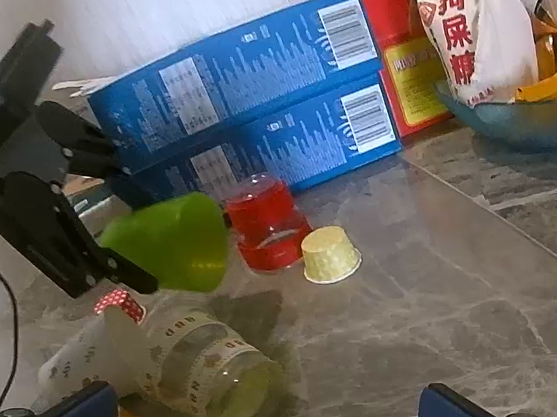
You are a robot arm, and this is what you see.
Operator: An arrow drawn on the photo from the green cup at (177, 241) to the red cup at (269, 224) points which way horizontally, left or right?
Robot: right
Operator: Sweeping your gaze from the left side of the picture, which of the green cup at (177, 241) or the red cup at (269, 224) would you notice later?
Robot: the red cup
